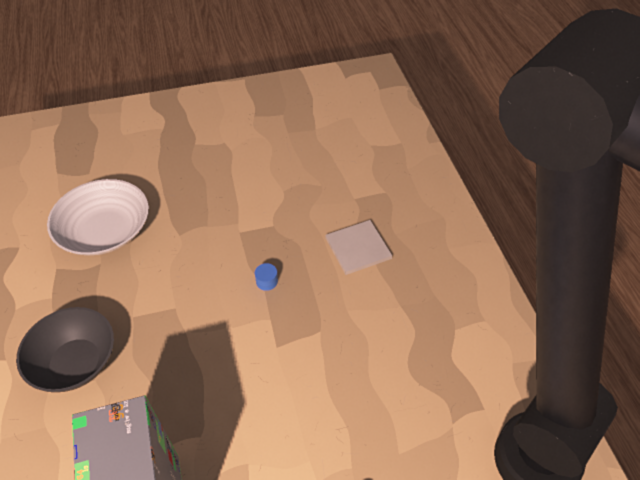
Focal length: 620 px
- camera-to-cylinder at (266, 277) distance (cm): 81
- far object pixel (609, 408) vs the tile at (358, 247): tile at (358, 247)
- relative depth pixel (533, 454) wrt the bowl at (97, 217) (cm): -31
